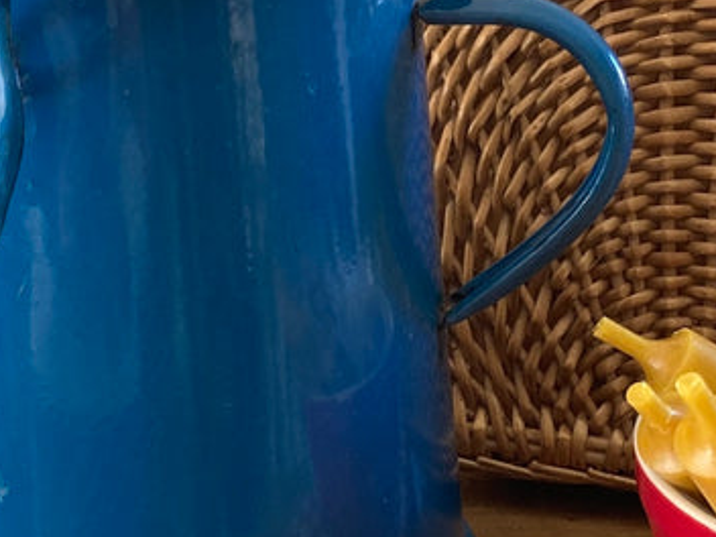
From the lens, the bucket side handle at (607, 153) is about twenty-eight inches away.
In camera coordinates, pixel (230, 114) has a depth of twenty-six inches.
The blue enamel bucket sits twenty-six inches from the camera.
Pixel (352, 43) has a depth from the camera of twenty-seven inches.
